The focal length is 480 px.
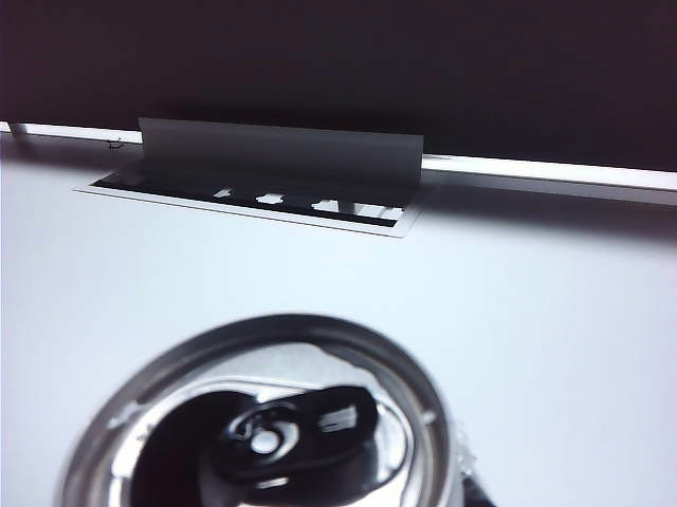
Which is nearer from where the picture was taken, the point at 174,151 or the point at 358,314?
the point at 358,314

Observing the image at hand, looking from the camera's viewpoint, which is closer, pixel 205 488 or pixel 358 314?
pixel 205 488

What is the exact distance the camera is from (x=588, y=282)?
33.4 centimetres

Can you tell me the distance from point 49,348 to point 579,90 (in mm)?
451

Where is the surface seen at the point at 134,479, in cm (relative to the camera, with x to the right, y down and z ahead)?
(-9.7, 10.6, 22.4)

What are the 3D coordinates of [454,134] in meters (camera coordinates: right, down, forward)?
(0.109, -0.117, 0.478)

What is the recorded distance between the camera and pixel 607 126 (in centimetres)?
42.1

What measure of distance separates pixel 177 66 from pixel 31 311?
0.343 meters

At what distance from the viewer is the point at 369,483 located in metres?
0.219

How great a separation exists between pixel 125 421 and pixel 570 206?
1.274 feet

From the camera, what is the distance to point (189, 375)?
0.918 feet

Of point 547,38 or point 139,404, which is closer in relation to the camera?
point 139,404

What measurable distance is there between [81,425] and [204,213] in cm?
25.4

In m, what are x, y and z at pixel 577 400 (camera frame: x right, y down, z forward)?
(0.119, 0.076, 0.247)

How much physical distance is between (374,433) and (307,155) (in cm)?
34.5

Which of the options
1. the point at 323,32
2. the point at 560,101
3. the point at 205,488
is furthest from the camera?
the point at 323,32

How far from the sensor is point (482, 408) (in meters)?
0.246

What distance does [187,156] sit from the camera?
1.929 feet

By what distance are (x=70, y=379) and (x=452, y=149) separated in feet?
1.254

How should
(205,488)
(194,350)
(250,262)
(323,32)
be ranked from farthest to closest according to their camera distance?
(323,32)
(250,262)
(194,350)
(205,488)

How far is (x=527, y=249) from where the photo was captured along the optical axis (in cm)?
37.5

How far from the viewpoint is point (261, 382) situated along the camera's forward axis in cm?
27.3

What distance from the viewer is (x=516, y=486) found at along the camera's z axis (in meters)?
0.209
